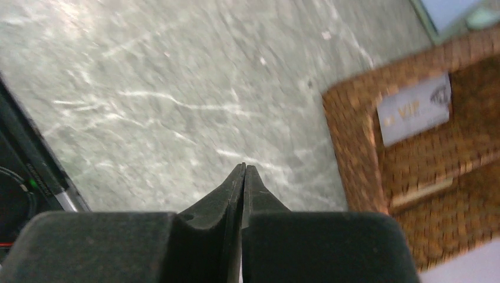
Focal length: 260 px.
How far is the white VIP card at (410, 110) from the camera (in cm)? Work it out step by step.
Actual span ≈ 9.0 cm
Opposite edges: (379, 124), (451, 94)
Span in pixels = √((451 − 379)² + (124 − 94)²) = 78 px
Depth = focal length × actual span / span in pixels = 260 × 9.0 / 78 = 30.0 cm
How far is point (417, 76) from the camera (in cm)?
19.3
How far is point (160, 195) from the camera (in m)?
0.261
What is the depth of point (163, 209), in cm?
26.4
